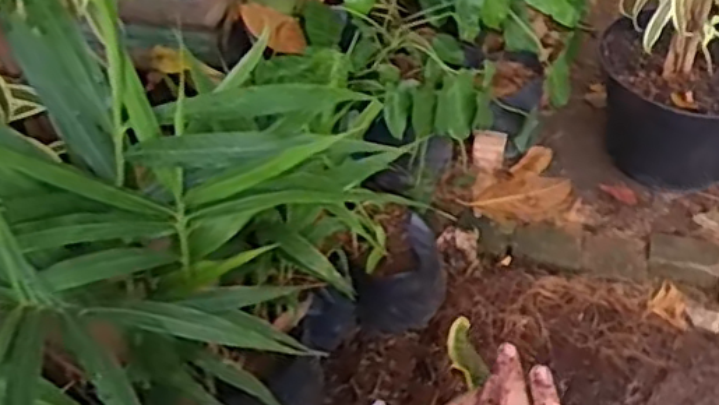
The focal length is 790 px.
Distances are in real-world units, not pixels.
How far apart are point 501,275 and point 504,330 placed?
0.289 feet

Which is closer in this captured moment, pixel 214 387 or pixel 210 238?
pixel 210 238

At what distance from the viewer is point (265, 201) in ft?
2.20

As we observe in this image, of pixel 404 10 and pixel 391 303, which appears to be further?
pixel 404 10

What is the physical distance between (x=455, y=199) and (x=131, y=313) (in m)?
0.63

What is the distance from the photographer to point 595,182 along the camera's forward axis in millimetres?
1199

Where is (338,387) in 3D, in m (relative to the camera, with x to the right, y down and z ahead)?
(-0.021, 0.232, 1.050)

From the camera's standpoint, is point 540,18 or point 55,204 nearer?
point 55,204

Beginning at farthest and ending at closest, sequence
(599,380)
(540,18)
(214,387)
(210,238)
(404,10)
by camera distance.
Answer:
(540,18)
(404,10)
(599,380)
(214,387)
(210,238)

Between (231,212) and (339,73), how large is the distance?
286mm

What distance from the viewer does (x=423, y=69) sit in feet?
3.49

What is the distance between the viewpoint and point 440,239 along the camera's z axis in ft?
3.68

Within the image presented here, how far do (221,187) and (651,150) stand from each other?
77.2 centimetres

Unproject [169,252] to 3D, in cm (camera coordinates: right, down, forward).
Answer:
(-16.0, 4.0, 72.2)

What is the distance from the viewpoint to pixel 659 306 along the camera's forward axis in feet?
3.50

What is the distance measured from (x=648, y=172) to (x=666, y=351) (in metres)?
0.29

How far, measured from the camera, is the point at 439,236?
3.677ft

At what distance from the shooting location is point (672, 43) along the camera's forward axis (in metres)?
1.07

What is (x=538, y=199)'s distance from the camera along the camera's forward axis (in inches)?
46.33

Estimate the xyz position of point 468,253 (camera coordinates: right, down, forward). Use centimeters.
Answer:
(15.6, 7.1, 111.9)

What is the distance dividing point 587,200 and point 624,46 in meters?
0.24

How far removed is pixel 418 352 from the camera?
1.05 meters

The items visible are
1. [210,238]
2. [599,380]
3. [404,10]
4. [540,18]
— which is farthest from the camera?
[540,18]
